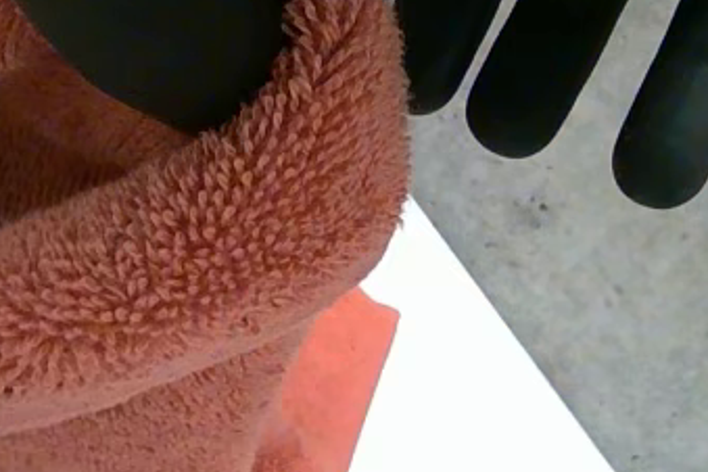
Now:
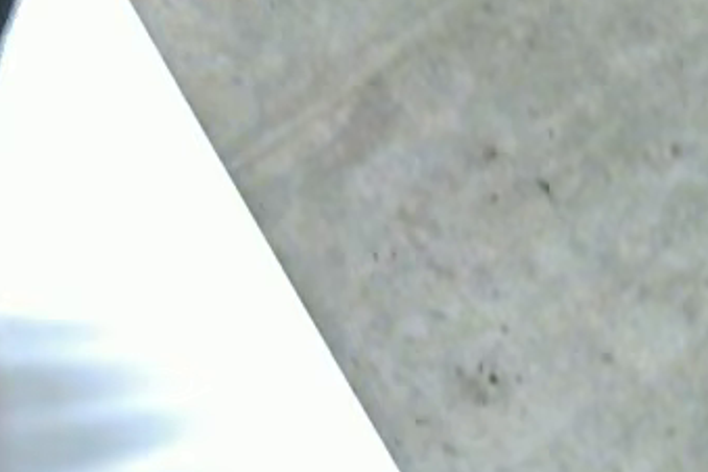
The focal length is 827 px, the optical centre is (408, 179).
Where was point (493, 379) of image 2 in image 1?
[543, 206]
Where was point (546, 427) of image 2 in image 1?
[586, 240]
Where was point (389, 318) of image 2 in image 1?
[456, 167]
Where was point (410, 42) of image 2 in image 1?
out of view
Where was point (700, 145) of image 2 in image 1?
hidden
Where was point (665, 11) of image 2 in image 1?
out of view
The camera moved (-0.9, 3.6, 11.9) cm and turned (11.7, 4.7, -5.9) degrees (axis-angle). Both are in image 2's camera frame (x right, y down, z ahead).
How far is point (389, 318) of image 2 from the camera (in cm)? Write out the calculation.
In image 1: (456, 167)
Lens distortion: small
Corrected for the turn = (456, 167) rotated by (-11.7, -4.7, 5.9) degrees = (380, 339)
Shift in y = 339 − 318 = 21 px
Pixels from centre = 339 − 179 = 160 px
Depth = (focal length × move down − pixels from centre × move ahead) ÷ shift = (827 × 3.6 − 160 × 11.9) ÷ 21 = (2977.2 − 1904) ÷ 21 = 1073.2 ÷ 21 = 51.1 cm
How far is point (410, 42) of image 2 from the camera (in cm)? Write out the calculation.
In image 1: out of view, so can't triangulate
Estimated depth ≈ 53.4 cm
